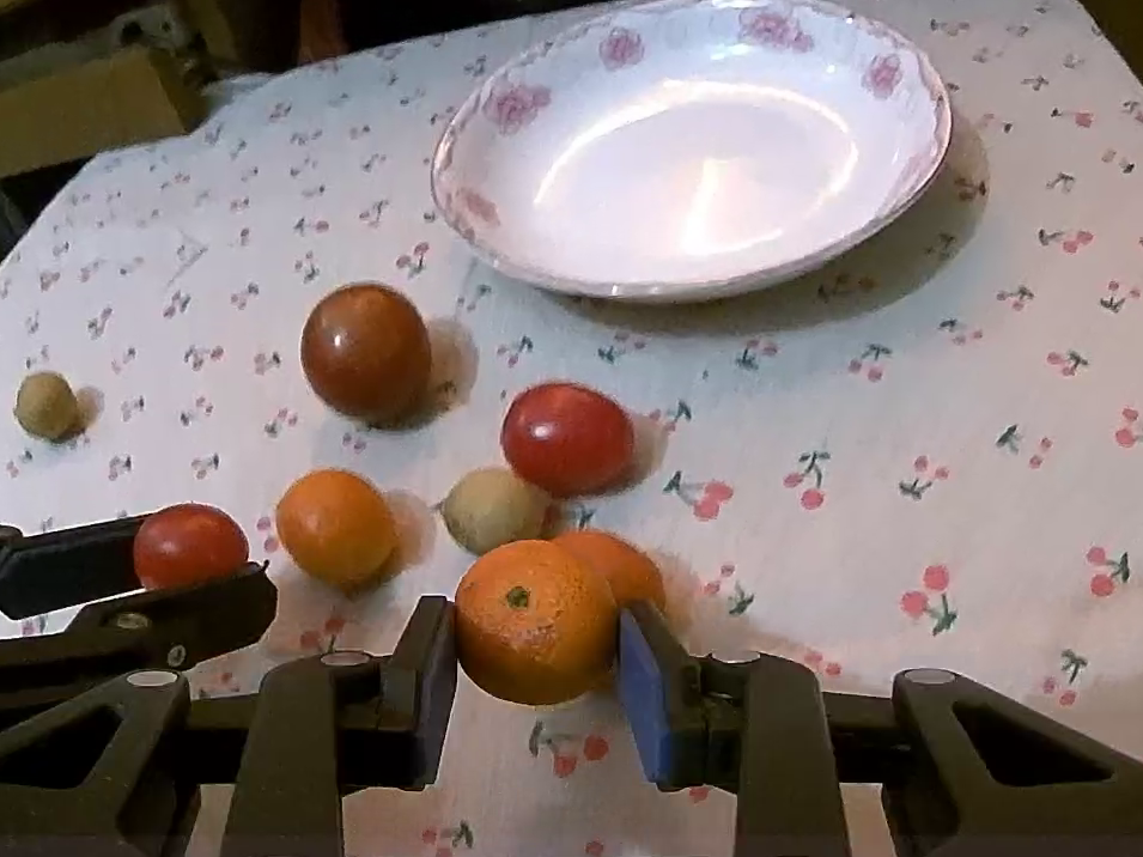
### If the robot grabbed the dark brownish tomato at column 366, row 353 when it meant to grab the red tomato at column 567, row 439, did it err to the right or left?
left

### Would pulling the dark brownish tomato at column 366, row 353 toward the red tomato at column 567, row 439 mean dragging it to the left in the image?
no

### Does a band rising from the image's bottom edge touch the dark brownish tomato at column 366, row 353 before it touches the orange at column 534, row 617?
no

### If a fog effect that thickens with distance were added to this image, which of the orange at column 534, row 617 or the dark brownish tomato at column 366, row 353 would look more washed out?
the dark brownish tomato

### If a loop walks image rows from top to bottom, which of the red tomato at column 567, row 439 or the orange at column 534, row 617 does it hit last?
the orange

